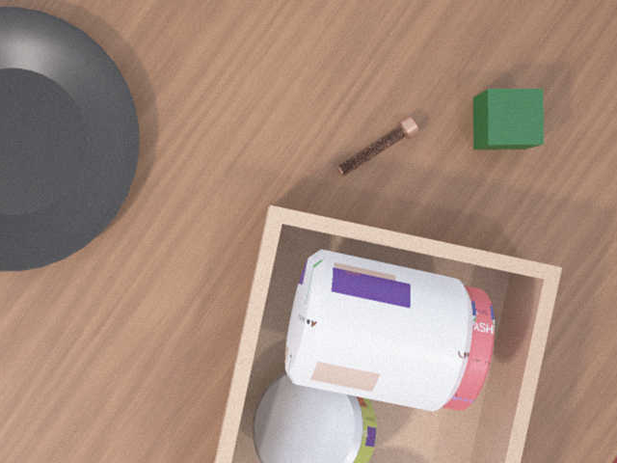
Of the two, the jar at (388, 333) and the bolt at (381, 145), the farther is the bolt.
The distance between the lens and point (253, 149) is 61.1cm.
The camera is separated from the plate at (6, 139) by 59.4cm.
